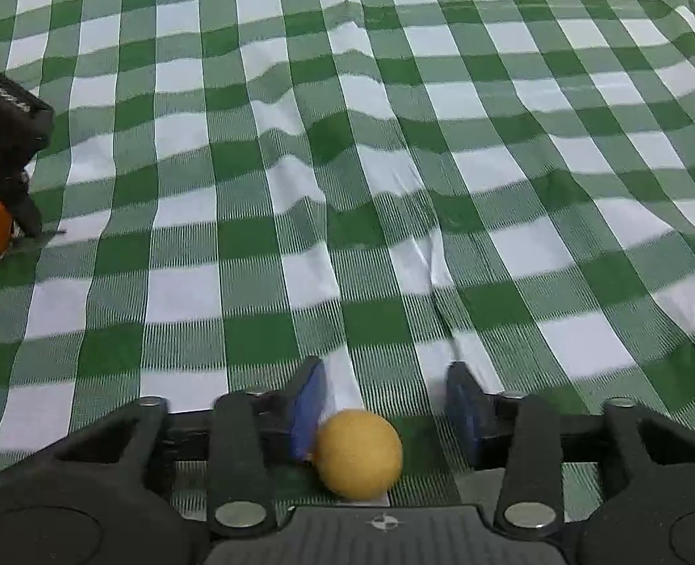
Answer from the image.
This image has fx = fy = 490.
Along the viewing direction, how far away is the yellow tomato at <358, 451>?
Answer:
roughly 115 millimeters
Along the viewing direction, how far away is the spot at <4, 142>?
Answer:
roughly 159 millimeters
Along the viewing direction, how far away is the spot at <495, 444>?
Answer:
roughly 90 millimeters
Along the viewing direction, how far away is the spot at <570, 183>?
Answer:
roughly 236 millimeters
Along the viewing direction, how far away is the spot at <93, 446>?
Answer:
roughly 78 millimeters
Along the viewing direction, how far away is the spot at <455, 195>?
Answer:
roughly 240 millimeters
